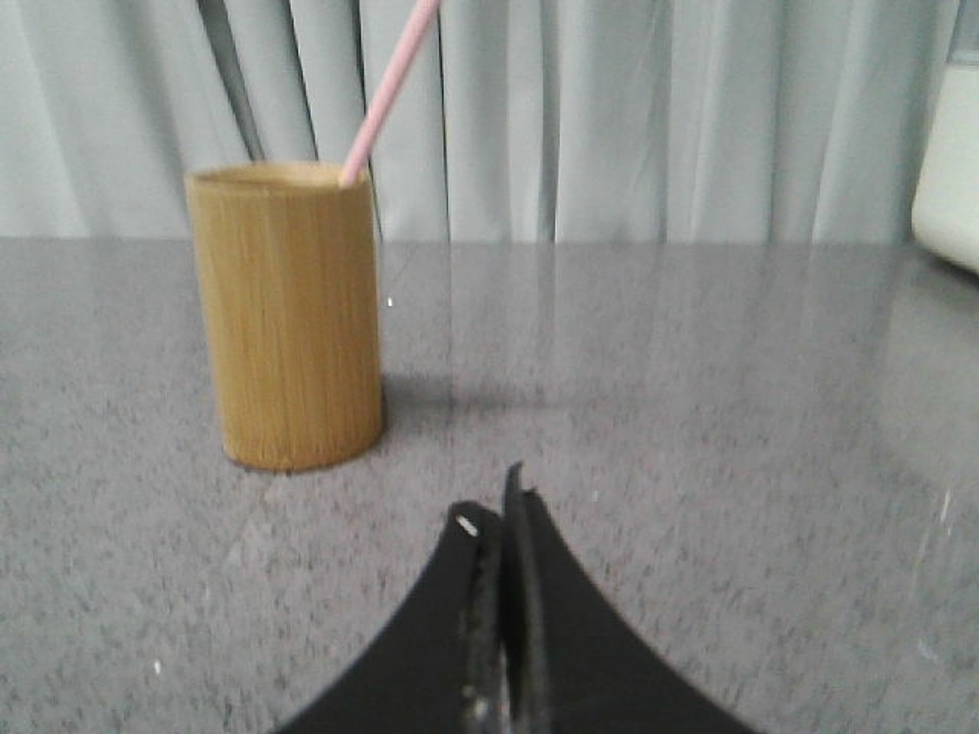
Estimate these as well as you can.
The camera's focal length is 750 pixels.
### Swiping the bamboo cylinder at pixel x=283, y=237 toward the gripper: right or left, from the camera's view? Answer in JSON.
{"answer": "right"}

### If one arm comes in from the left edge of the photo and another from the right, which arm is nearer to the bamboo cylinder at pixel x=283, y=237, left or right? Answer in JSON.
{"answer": "left"}

